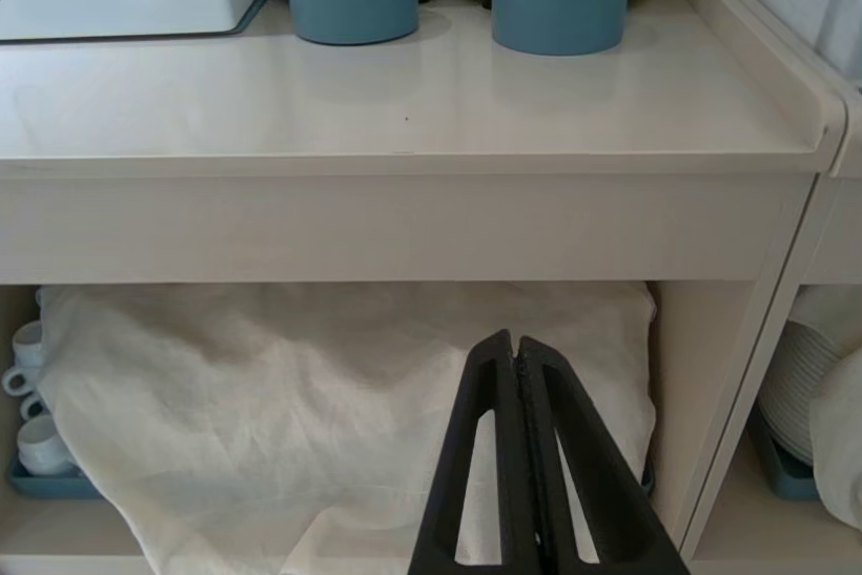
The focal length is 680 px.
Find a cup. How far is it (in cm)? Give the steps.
Pixel: (46, 458)
Opposite edges: (27, 421), (54, 475)
Span in pixels = sqrt((54 - 27)^2 + (475 - 421)^2) = 60 px
True span ≈ 7.5 cm
Depth = focal length * true span / span in pixels = 680 * 7.5 / 60 = 85.0 cm
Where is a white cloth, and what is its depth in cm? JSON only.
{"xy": [251, 397], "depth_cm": 76.5}
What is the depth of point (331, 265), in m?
0.52
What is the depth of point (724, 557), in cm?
79.7
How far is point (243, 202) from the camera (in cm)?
48.0
